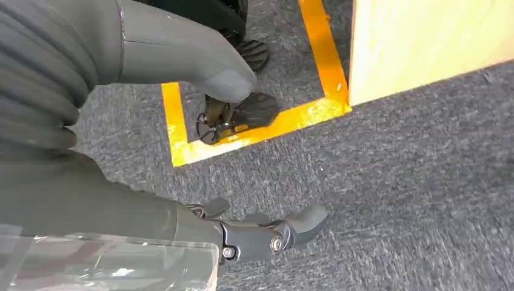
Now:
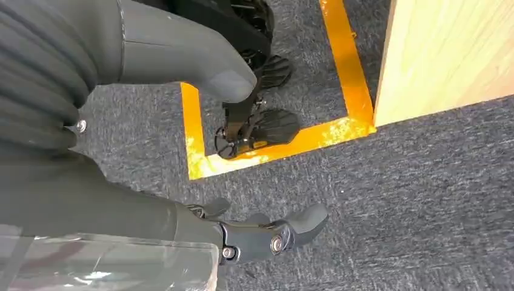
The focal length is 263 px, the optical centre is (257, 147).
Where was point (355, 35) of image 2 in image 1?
[329, 18]
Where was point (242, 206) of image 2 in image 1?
[227, 189]
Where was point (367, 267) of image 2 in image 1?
[346, 237]
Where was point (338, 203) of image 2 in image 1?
[318, 180]
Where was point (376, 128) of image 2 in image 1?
[351, 107]
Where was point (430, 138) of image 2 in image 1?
[401, 114]
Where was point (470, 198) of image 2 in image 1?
[437, 168]
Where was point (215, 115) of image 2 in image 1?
[196, 101]
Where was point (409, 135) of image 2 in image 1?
[382, 112]
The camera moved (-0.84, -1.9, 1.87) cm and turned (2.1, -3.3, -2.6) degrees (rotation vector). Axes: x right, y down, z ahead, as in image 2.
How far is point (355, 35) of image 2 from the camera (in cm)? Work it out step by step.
Match in image 1: (329, 18)
Lens distortion: small
With the camera's turn undone = (329, 18) rotated by (-2.1, 3.3, 2.6) degrees = (350, 31)
Disparity in x = 350 - 355 = -5 px, too small to triangulate
Depth ≈ 71.6 cm
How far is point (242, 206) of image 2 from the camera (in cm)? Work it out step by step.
Match in image 1: (227, 189)
Lens distortion: small
With the camera's turn undone = (227, 189) rotated by (-2.1, 3.3, 2.6) degrees = (240, 198)
Disparity in y = 198 - 206 = -8 px, too small to triangulate
Depth ≈ 71.5 cm
